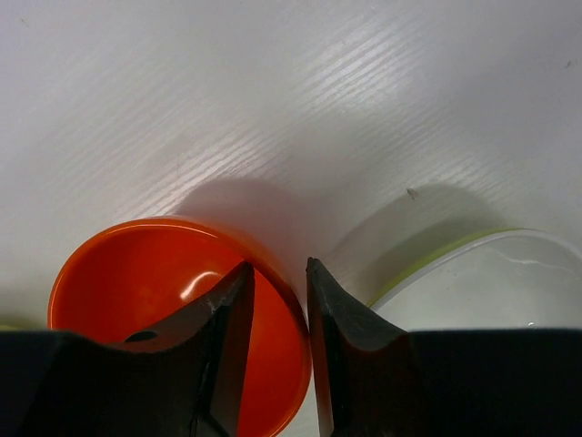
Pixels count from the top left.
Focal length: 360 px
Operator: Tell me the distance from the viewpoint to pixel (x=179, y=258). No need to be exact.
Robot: 179mm
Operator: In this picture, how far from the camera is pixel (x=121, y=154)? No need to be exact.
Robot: 182mm
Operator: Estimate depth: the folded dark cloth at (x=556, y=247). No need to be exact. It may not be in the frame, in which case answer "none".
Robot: none
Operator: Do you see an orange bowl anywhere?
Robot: Yep
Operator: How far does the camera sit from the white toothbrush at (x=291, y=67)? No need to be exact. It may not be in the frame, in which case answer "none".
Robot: none
